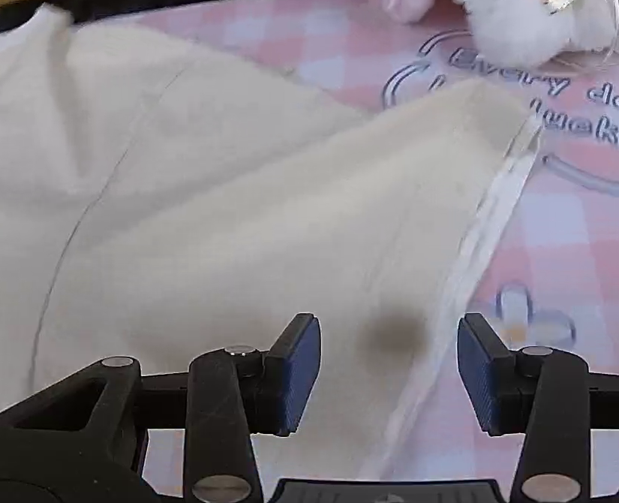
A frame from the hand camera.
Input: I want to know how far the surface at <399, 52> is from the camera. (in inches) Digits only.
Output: 11
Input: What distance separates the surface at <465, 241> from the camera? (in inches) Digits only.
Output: 8
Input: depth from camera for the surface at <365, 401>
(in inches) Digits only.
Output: 7
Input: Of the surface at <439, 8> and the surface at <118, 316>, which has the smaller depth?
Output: surface at <118, 316>
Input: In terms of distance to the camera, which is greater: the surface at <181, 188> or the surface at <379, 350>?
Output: surface at <181, 188>
